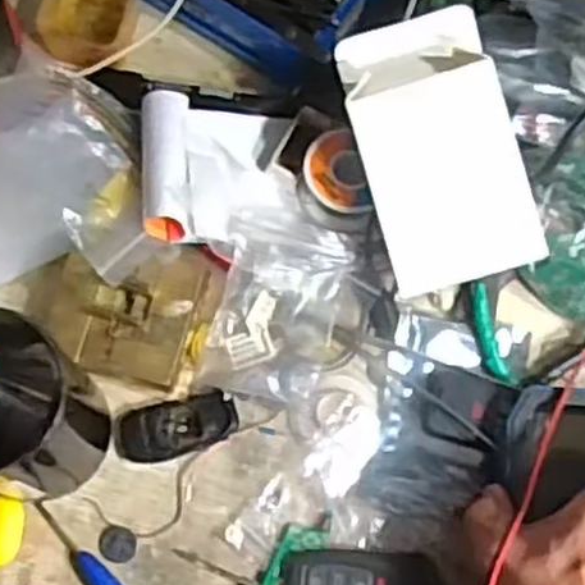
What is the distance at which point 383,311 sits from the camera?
54.4cm

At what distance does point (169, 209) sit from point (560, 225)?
22.1 cm

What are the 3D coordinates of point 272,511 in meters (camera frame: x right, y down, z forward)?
(-0.011, 0.122, 0.515)

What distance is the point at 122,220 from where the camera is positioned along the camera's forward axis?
1.726 feet

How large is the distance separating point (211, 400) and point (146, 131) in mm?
160

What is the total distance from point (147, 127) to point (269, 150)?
0.076 metres

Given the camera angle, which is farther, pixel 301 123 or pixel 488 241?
pixel 301 123

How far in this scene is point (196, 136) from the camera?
0.545 metres

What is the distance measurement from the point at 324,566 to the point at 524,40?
332 millimetres

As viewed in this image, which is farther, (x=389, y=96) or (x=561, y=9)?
(x=561, y=9)

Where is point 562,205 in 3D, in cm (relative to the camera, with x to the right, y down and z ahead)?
(15.3, -4.9, 53.1)

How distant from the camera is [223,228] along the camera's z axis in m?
0.540

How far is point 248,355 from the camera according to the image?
52.8cm

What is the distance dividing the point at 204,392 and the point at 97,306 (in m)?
0.078

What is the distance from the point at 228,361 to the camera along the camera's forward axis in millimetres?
526

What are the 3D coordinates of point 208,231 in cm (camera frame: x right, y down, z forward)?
(-4.9, -3.5, 53.7)

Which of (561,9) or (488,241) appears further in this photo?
(561,9)

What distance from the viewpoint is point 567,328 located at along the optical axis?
547mm

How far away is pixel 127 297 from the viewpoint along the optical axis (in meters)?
0.537

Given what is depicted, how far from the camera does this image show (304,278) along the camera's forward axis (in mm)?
537

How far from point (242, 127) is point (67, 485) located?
9.24 inches
